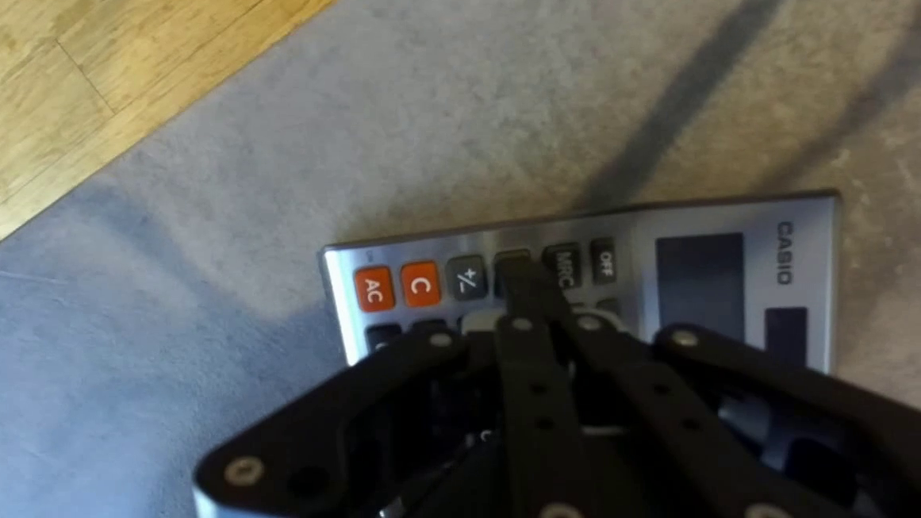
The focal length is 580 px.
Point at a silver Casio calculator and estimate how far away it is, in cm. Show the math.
Location: (721, 265)
Endpoints: (322, 274), (835, 282)
Size in the image = √((835 − 322)² + (282 − 274)²) = 513 px
True size ≈ 14.4 cm
Distance = focal length × true size / size in the image = 580 × 14.4 / 513 = 16.3 cm
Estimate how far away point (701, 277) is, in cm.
16.7
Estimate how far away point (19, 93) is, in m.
0.94
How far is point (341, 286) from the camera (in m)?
0.18
